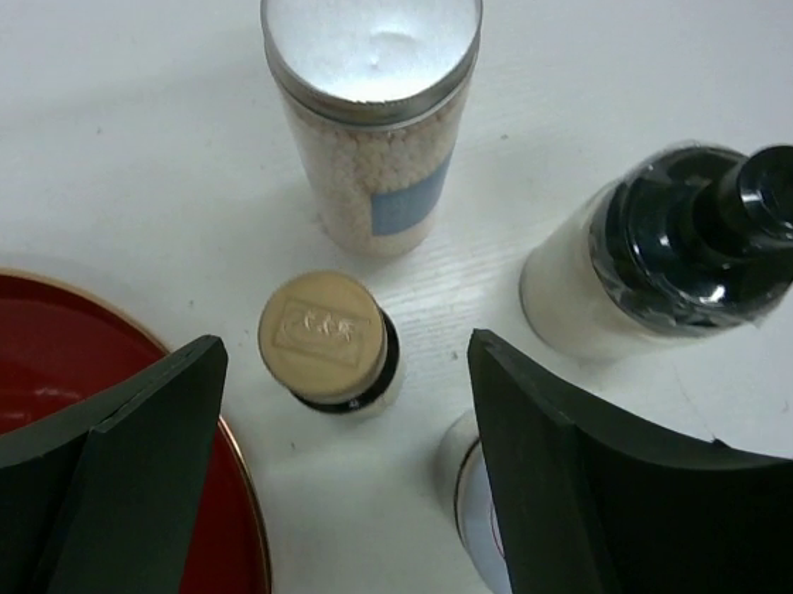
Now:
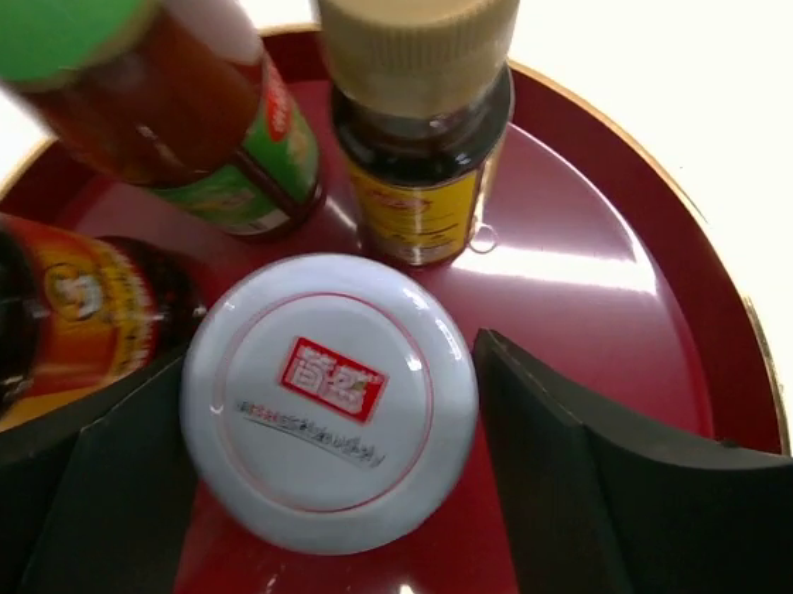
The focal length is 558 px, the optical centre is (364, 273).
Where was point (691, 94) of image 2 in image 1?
[187, 246]
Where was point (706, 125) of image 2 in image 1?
[201, 266]
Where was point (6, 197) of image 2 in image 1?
out of view
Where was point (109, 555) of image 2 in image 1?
on the gripper
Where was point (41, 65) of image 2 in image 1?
out of view
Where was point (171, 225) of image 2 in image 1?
out of view
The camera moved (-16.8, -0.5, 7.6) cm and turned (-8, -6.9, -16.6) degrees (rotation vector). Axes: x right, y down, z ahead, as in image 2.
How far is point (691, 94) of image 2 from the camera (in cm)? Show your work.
Same point in image 1: (187, 246)
Lens distortion: small
Without the rotation = (187, 246) rotated by (8, 6.9, 16.6) degrees = (281, 130)
Parallax in x = 281 - 691 = -410 px
Pixels from centre = 281 - 364 = -83 px
Depth = (focal length * move right - pixels from centre * move ahead) / parallax = (558 * (-16.8) - (-83) * 7.6) / (-410) = (-9374.4 - (-630.8)) / (-410) = -8743.6 / (-410) = 21.3 cm
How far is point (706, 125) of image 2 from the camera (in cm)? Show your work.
Same point in image 1: (201, 266)
Lens distortion: small
Without the rotation = (201, 266) rotated by (8, 6.9, 16.6) degrees = (289, 153)
Parallax in x = 289 - 706 = -417 px
Pixels from centre = 289 - 364 = -75 px
Depth = (focal length * move right - pixels from centre * move ahead) / parallax = (558 * (-16.8) - (-75) * 7.6) / (-417) = (-9374.4 - (-570)) / (-417) = -8804.4 / (-417) = 21.1 cm
